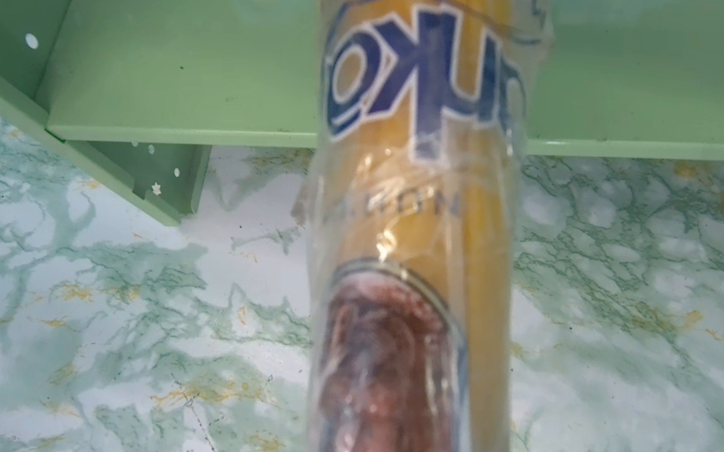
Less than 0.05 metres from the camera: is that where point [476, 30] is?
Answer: No.
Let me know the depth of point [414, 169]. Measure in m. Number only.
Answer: 0.063
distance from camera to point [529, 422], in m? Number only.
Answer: 0.245
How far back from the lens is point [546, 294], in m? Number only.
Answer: 0.272
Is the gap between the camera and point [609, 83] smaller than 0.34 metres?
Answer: Yes.
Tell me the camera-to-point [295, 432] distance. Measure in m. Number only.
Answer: 0.256
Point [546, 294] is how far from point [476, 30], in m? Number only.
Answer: 0.239
